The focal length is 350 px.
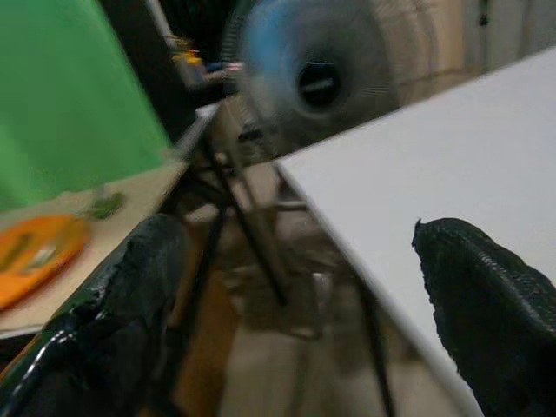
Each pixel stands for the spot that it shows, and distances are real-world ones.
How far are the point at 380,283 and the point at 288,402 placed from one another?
80.0 centimetres

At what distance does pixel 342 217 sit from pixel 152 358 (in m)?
0.278

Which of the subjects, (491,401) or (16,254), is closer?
(491,401)

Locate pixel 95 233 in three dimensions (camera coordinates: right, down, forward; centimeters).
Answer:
(-28.5, 4.5, 54.8)

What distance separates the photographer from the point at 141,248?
0.078m

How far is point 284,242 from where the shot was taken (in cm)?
86.2

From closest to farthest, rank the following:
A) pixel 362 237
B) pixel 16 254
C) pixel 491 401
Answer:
pixel 491 401
pixel 362 237
pixel 16 254

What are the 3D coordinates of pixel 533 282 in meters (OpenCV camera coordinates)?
(0.048, 0.015, 0.066)

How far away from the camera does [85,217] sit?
60.1 cm

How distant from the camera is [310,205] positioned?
374mm

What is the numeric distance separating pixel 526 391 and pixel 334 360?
98.3 centimetres

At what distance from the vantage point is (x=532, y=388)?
0.207 feet

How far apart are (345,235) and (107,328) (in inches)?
10.39

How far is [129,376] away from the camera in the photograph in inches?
2.59

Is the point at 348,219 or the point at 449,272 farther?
the point at 348,219

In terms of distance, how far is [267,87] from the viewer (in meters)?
0.851

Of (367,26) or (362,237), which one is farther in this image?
(367,26)

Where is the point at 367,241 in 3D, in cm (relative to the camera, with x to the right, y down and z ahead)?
(7.5, 3.1, 29.6)

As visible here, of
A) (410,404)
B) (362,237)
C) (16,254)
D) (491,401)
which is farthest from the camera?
(410,404)

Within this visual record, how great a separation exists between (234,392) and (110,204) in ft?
2.247

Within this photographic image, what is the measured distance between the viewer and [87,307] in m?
0.061

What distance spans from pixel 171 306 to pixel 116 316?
25 mm

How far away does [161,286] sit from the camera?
0.263 ft
